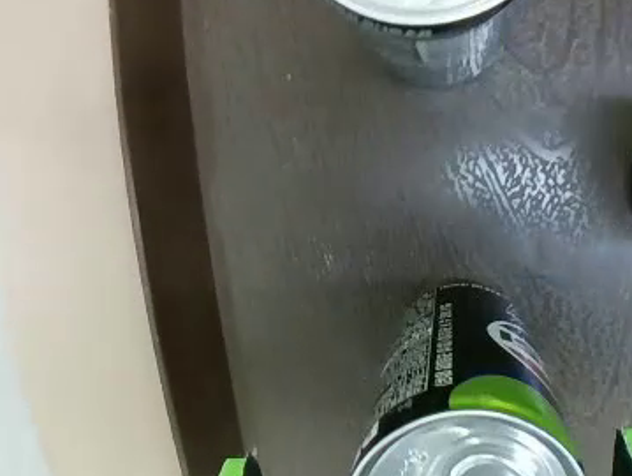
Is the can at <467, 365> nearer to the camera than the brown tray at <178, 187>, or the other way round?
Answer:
The can
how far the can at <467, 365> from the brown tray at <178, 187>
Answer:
14.0 cm
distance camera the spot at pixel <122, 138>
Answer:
22.3 cm
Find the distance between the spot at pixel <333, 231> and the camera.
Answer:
23.9 cm
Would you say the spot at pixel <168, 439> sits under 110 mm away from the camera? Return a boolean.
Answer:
False
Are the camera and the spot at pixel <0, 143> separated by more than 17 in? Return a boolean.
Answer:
False
